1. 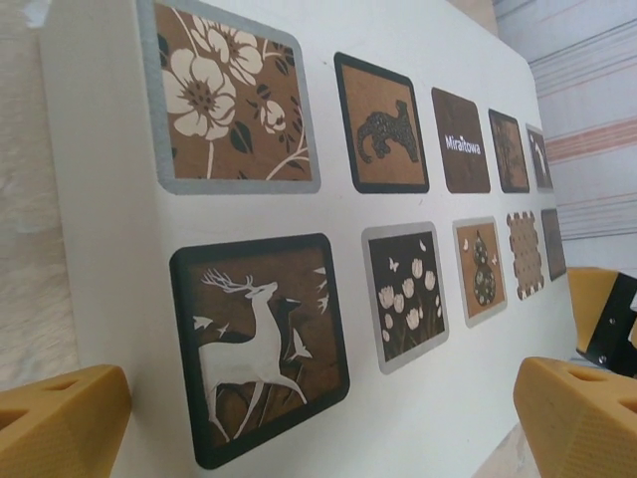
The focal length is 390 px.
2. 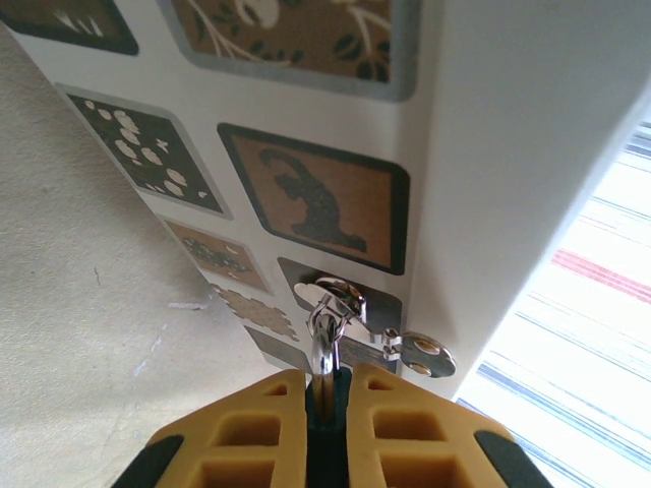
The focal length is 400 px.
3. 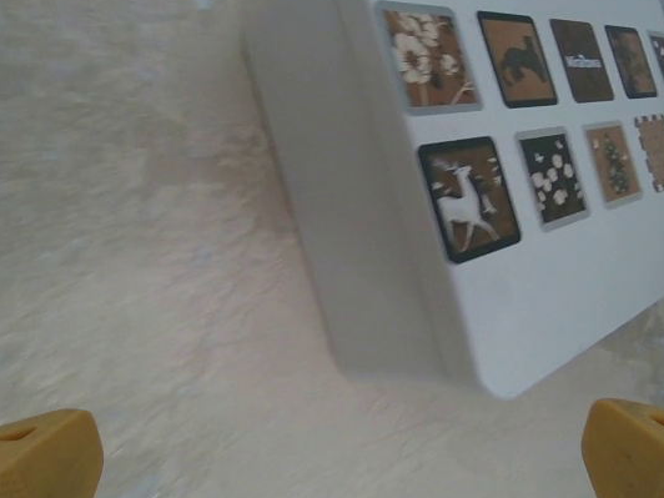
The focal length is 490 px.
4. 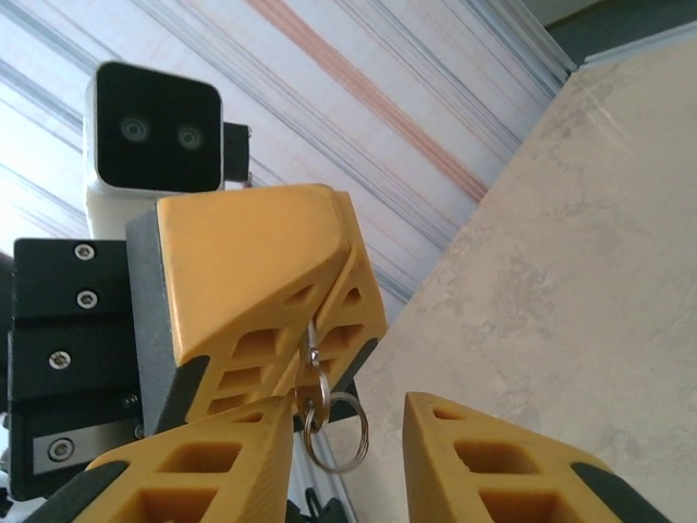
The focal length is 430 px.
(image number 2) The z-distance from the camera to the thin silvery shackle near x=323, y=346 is 8.2 cm.
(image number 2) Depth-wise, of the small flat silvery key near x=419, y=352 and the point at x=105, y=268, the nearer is the small flat silvery key near x=419, y=352.
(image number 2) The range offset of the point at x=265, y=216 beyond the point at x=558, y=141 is 3.6 cm.
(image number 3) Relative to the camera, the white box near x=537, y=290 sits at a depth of 16.9 cm.
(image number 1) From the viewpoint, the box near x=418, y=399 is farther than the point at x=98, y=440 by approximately 3.3 cm.
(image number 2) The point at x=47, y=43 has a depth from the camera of 6.4 cm.
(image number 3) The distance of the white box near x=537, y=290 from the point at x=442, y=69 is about 8.3 cm.
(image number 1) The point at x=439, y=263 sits 13.1 cm from the camera.
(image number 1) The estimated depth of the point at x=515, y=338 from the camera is 16.7 cm.
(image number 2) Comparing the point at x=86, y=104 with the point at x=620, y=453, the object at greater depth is the point at x=620, y=453.
